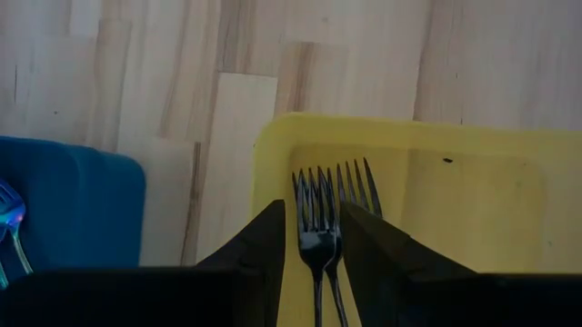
To be in line with the handle at pixel column 23, row 258, the fingertips should slide 214 mm to the left.
Right now, the yellow tray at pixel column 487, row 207 is 143 mm from the gripper tips.
The gap from the gripper tips to the fork at pixel column 316, row 226 is around 84 mm.
The handle at pixel column 23, row 258 lies ahead of the gripper tips, along the gripper axis, by 86 mm.
